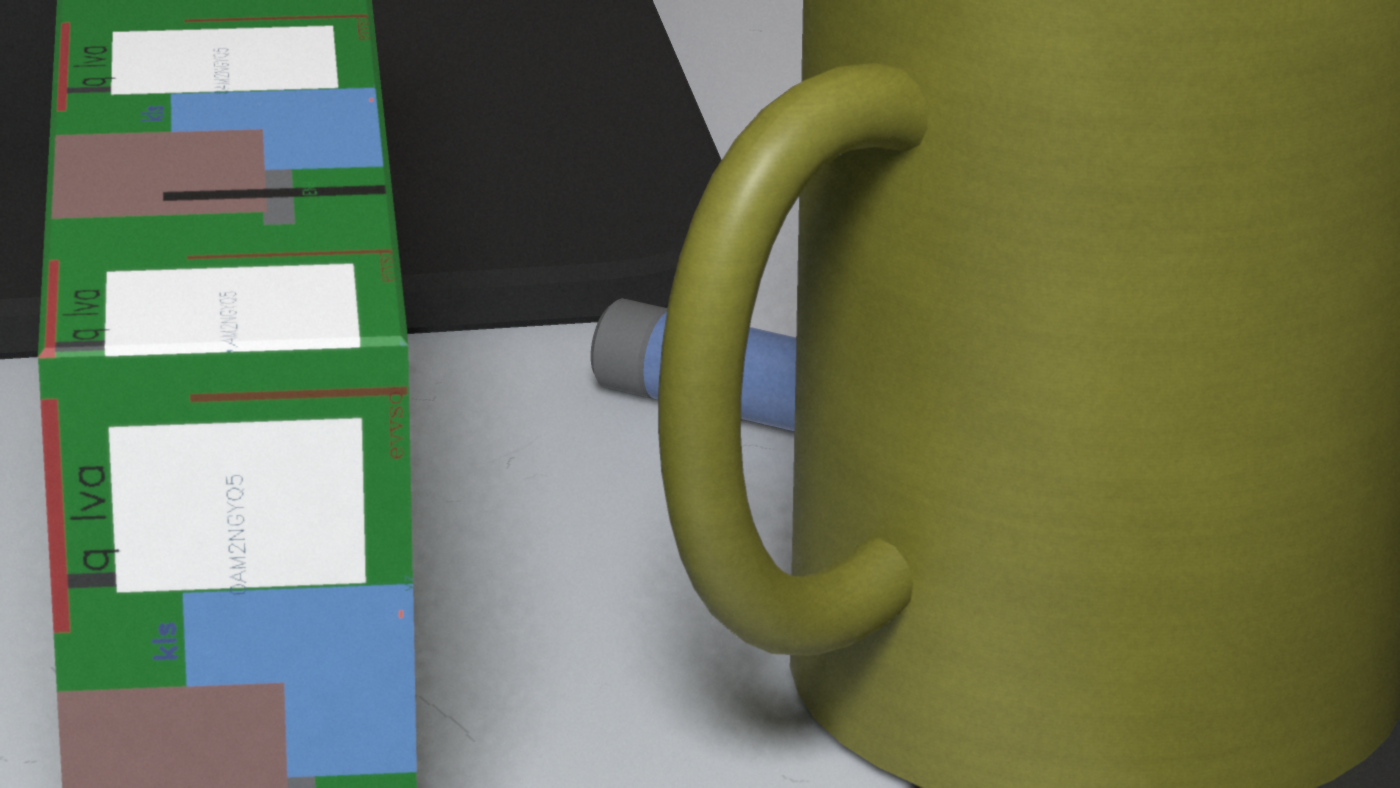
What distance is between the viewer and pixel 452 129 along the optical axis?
78.6 centimetres

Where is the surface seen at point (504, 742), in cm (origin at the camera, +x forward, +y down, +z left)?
(62.8, 4.5, 2.5)

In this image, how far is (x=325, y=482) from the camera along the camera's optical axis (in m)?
0.54

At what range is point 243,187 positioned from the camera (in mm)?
570

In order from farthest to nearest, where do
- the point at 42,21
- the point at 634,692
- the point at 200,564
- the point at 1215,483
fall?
the point at 42,21 → the point at 634,692 → the point at 1215,483 → the point at 200,564

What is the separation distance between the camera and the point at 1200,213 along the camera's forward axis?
1.877ft

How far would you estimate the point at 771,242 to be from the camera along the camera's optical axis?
1.857ft

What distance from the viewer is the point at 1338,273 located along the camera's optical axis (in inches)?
22.95

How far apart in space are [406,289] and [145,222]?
0.572ft

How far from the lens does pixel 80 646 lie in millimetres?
546

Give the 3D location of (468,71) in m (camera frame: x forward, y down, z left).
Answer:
(0.809, -0.054, 0.039)

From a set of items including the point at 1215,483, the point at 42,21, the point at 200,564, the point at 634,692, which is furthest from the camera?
the point at 42,21

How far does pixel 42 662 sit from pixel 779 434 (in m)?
0.12

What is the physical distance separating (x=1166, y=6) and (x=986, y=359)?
2.03 inches

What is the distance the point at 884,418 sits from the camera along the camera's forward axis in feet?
1.96

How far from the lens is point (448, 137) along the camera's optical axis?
783 mm

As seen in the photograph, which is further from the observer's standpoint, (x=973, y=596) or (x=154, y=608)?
(x=973, y=596)

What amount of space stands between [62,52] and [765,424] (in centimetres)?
14.4

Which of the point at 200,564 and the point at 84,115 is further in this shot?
the point at 84,115

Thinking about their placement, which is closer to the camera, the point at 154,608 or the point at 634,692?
the point at 154,608

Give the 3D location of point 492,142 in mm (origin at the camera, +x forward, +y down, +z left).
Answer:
(781, -41, 34)

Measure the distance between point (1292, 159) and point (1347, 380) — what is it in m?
0.03

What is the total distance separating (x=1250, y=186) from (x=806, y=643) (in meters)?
0.08
